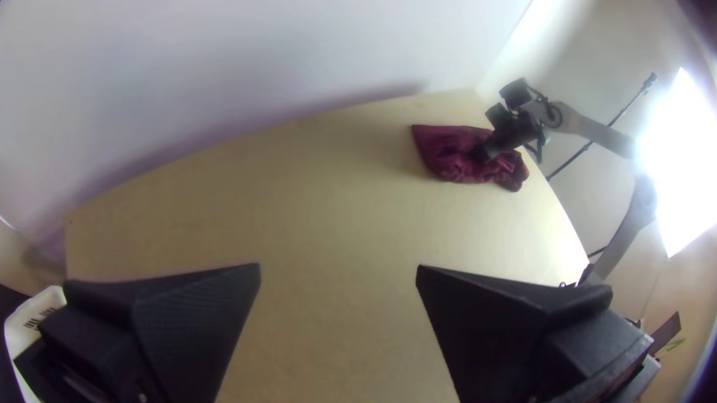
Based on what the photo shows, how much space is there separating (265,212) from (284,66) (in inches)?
13.17

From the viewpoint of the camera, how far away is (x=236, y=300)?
81 millimetres

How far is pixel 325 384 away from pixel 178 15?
0.632 metres

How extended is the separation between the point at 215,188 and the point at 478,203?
1.776ft

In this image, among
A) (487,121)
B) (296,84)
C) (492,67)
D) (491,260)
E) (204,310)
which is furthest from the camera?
(492,67)

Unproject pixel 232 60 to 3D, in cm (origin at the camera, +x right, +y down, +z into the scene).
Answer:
(-24.5, -28.3, 42.7)

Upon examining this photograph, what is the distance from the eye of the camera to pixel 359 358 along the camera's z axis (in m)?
0.351

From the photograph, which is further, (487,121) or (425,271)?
(487,121)

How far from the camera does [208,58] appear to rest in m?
0.388

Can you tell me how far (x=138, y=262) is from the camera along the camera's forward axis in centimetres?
31.7

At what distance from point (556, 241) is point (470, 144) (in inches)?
14.99

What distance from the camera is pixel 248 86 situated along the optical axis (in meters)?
0.505

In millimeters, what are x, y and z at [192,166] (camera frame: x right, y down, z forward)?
(-311, -68, 423)

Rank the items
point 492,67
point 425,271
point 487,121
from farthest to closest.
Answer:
point 492,67 > point 487,121 > point 425,271

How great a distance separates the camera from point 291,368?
1.045 ft

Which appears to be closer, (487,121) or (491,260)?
(491,260)

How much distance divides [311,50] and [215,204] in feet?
1.276

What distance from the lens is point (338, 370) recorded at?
33.5 centimetres

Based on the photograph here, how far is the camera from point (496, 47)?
0.839 metres

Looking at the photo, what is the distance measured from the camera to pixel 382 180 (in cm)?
51.3

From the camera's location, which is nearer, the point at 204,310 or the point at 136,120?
the point at 204,310

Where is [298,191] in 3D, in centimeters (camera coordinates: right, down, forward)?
(-10.6, -1.8, 45.6)

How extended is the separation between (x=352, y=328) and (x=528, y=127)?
0.502 m
